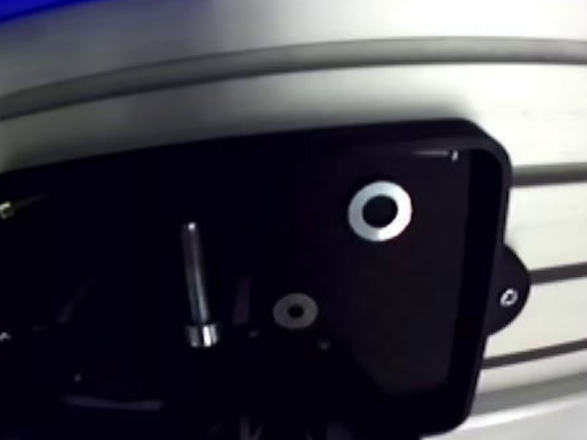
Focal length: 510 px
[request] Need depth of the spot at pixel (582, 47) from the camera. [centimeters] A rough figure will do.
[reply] Around 16 centimeters.
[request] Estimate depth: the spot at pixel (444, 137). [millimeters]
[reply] Around 162 millimeters.
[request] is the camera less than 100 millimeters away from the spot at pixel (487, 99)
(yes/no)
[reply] No.
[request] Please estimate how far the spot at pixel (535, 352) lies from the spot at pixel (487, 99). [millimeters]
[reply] Around 139 millimeters.
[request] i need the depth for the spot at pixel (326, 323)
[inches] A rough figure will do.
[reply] Around 8 inches.
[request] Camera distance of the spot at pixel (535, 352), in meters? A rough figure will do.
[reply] Around 0.23 meters.
